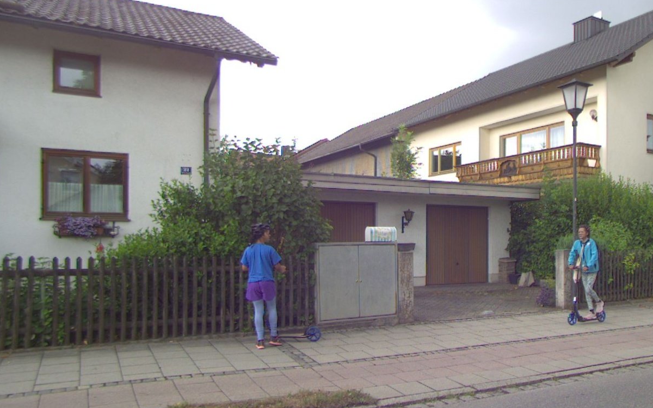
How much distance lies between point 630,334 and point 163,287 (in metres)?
6.67

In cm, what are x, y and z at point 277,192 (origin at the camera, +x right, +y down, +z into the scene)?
(-70, -15, 794)

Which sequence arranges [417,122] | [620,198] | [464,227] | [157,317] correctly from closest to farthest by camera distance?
[157,317], [620,198], [464,227], [417,122]

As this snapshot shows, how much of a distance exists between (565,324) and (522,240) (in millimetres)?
7992

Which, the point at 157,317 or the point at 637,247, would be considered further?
the point at 637,247

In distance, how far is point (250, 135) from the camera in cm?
809

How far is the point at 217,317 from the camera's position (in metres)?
7.23

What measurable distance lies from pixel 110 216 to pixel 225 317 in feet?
15.5

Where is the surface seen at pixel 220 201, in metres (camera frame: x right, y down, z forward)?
(-1.41, -0.03, 7.50)

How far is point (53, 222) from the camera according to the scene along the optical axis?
405 inches

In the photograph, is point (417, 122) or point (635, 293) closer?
point (635, 293)

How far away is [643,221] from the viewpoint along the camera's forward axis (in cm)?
1218

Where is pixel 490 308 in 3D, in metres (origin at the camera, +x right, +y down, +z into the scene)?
(2.89, 1.77, 9.15)

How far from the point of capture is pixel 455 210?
1590cm

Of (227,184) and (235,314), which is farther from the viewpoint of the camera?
(227,184)

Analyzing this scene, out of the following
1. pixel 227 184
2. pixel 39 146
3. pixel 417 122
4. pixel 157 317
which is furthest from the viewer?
pixel 417 122

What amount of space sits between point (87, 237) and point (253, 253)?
213 inches

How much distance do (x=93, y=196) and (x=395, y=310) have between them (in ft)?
21.1

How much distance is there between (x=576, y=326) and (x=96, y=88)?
959cm

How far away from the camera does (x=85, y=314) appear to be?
23.2 ft

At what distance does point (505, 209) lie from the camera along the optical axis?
16522 millimetres

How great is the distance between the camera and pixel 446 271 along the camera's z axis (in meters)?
15.7

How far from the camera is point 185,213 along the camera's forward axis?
766 centimetres
